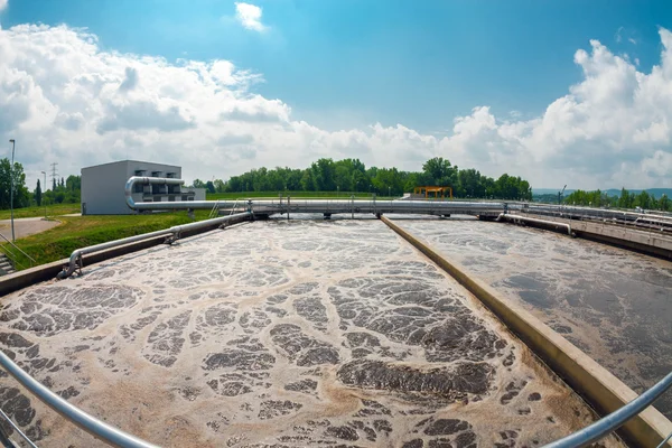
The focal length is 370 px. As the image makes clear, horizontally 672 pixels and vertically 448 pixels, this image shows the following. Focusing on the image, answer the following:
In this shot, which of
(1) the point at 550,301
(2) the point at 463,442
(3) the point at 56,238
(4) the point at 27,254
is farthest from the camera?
(3) the point at 56,238

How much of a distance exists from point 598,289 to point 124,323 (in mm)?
10344

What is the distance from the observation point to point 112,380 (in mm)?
4629

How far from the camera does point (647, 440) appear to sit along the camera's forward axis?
315cm

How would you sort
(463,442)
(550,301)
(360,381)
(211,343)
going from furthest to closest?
(550,301) > (211,343) > (360,381) > (463,442)

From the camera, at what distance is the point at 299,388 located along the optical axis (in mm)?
4516

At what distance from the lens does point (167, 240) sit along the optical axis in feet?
44.7

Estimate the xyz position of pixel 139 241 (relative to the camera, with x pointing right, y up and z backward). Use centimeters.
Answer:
(-662, -58, -1244)

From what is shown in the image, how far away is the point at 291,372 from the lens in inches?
193

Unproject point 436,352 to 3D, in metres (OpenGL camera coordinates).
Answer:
(1.47, -1.88, -5.42)

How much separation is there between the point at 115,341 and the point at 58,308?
228cm

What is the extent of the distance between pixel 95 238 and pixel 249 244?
9.64m

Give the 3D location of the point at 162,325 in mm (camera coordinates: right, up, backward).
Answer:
(-3003, -1759, -6406)

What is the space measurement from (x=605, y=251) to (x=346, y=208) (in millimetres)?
15037

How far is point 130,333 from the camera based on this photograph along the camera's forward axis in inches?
239

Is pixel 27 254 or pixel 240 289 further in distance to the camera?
pixel 27 254

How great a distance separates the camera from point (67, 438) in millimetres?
3574

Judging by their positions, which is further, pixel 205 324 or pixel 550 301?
pixel 550 301

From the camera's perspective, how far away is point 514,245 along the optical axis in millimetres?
15031

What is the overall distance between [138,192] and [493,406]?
39.8 m

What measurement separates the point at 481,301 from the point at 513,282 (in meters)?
2.65

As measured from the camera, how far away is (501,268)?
437 inches

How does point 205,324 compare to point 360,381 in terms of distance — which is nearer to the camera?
point 360,381
